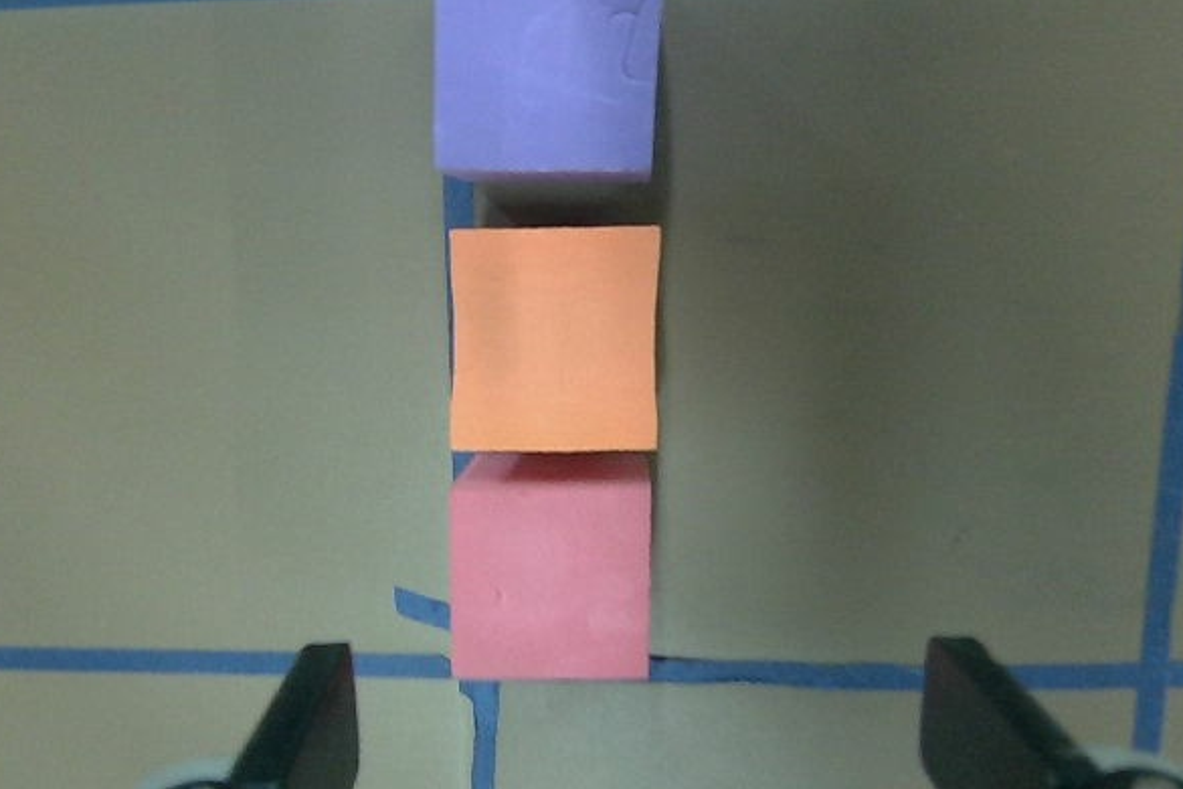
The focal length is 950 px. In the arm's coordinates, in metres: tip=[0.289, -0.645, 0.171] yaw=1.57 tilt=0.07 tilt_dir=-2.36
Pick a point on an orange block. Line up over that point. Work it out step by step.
Orange block: pixel (557, 302)
Going straight down, the gripper lands at: (640, 501)
Gap right in the image ≈ -0.022 m
Gap up in the image ≈ 0.057 m
Image right, in the arm's axes = (cos(yaw), sin(yaw)) = (cos(1.57), sin(1.57)) = (0.001, 1.000)
Image up, in the arm's axes = (-sin(yaw), cos(yaw)) = (-1.000, 0.001)
Move = gap right × image right + gap up × image up = -0.022 × (0.001, 1.000) + 0.057 × (-1.000, 0.001) = (-0.057, -0.022) m
Goal = tip + move = (0.289, -0.645) + (-0.057, -0.022) = (0.232, -0.667) m
Distance to move = √((-0.057)² + (-0.022)²) = 0.061 m
Already lined up (within 0.02 m)? 0.061 ≥ 0.02, so no
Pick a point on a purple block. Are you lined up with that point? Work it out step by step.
Purple block: pixel (547, 29)
Going straight down, the gripper lands at: (640, 501)
Gap right in the image ≈ -0.023 m
Gap up in the image ≈ 0.127 m
Image right, in the arm's axes = (cos(yaw), sin(yaw)) = (cos(1.57), sin(1.57)) = (0.001, 1.000)
Image up, in the arm's axes = (-sin(yaw), cos(yaw)) = (-1.000, 0.001)
Move = gap right × image right + gap up × image up = -0.023 × (0.001, 1.000) + 0.127 × (-1.000, 0.001) = (-0.127, -0.023) m
Goal = tip + move = (0.289, -0.645) + (-0.127, -0.023) = (0.162, -0.668) m
Distance to move = √((-0.127)² + (-0.023)²) = 0.129 m
Lined up (within 0.02 m)? 0.129 ≥ 0.02, so no
